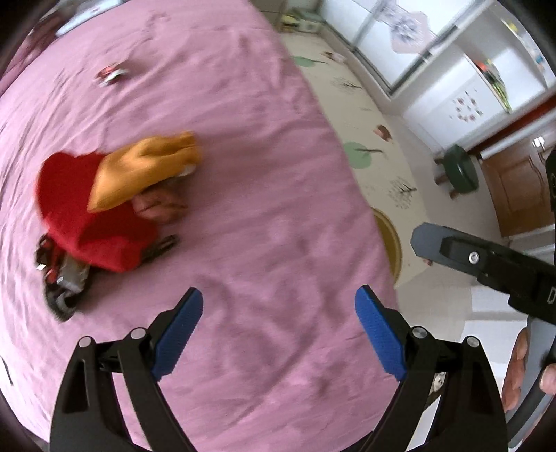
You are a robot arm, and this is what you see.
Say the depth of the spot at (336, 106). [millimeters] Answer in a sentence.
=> In this image, the depth of the spot at (336, 106) is roughly 1023 mm.
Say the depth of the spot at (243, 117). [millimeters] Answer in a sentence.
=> In this image, the depth of the spot at (243, 117) is roughly 281 mm.
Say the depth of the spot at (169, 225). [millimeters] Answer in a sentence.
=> In this image, the depth of the spot at (169, 225) is roughly 226 mm.
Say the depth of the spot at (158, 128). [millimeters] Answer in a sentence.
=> In this image, the depth of the spot at (158, 128) is roughly 247 mm.
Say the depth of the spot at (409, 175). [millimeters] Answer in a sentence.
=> In this image, the depth of the spot at (409, 175) is roughly 1057 mm.
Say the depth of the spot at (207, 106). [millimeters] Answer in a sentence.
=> In this image, the depth of the spot at (207, 106) is roughly 271 mm.
